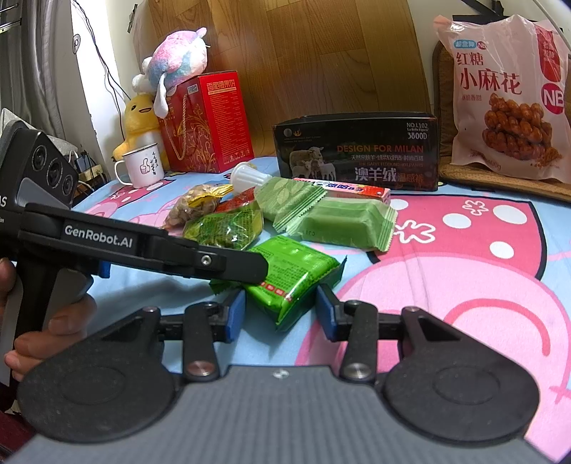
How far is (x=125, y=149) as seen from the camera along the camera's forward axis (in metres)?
0.563

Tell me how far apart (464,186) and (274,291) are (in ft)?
0.890

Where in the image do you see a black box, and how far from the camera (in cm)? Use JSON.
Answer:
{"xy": [357, 150], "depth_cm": 28.8}

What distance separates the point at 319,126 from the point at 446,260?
0.205 meters

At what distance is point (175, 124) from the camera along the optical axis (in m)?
0.514

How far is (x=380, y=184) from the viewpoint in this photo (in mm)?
294

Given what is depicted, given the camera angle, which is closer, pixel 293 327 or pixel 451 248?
pixel 293 327

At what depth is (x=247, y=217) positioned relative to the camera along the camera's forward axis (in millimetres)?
247

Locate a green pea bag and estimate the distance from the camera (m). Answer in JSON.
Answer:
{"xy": [225, 228], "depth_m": 0.242}

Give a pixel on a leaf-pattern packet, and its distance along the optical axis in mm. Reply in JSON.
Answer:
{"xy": [286, 200], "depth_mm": 255}

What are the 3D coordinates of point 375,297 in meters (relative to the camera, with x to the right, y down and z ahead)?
(0.060, 0.043, 0.155)

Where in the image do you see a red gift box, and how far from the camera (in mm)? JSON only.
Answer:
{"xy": [207, 121], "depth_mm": 452}

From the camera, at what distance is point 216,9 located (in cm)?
43.4

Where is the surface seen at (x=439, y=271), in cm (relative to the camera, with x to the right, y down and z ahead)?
(11.1, 2.9, 15.8)

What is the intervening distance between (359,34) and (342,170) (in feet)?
0.851

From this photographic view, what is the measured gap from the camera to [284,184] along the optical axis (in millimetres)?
279

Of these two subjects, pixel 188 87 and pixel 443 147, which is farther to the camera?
pixel 188 87

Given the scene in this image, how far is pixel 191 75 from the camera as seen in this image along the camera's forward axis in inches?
18.77

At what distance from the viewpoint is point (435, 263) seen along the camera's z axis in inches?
6.51

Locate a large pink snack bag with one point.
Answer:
[507,96]

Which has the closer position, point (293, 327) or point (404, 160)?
point (293, 327)

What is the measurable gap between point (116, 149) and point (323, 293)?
2.171 feet

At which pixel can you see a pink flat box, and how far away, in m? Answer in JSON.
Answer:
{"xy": [357, 189], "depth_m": 0.249}
